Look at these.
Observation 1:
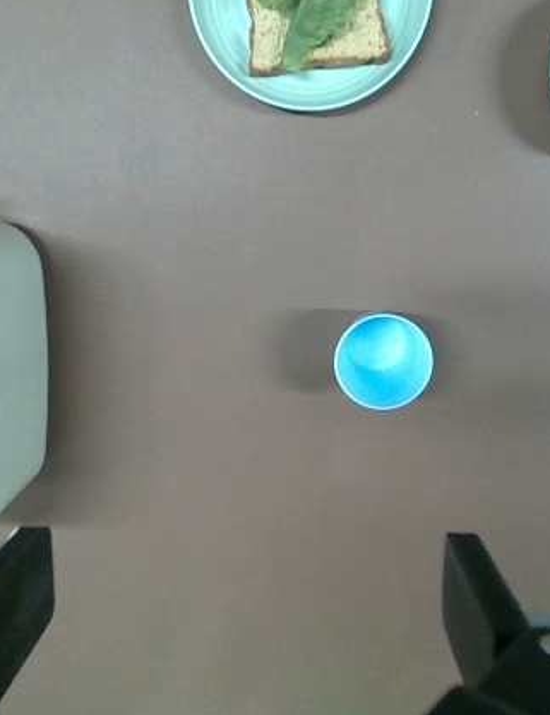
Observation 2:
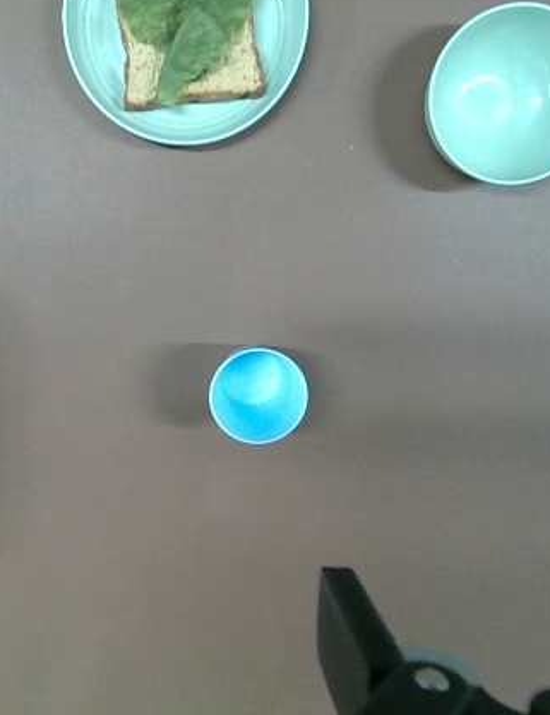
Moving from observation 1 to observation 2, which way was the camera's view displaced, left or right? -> right
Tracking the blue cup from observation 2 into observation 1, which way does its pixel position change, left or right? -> right
